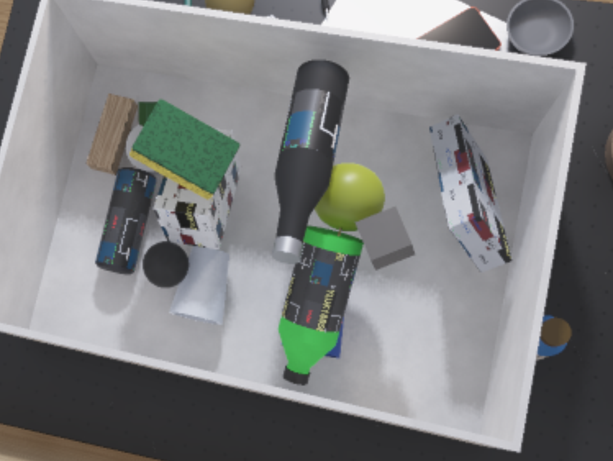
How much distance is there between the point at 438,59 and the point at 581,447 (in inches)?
19.09

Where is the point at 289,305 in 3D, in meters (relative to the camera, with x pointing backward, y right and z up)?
(-1.017, -0.020, -0.085)

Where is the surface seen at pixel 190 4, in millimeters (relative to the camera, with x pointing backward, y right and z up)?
(-1237, -160, 314)

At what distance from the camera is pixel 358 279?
1155 mm

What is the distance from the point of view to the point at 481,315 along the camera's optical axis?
1.142m

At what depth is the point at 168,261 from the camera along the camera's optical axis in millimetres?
1070

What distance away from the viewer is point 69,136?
117.3cm

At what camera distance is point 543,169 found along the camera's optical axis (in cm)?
105.1

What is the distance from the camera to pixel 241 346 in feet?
3.748

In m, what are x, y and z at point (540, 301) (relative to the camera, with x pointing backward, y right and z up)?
(-0.927, 0.227, -0.070)

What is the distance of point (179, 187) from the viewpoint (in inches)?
41.49

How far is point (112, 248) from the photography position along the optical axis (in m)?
1.120

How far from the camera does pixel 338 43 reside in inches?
39.96
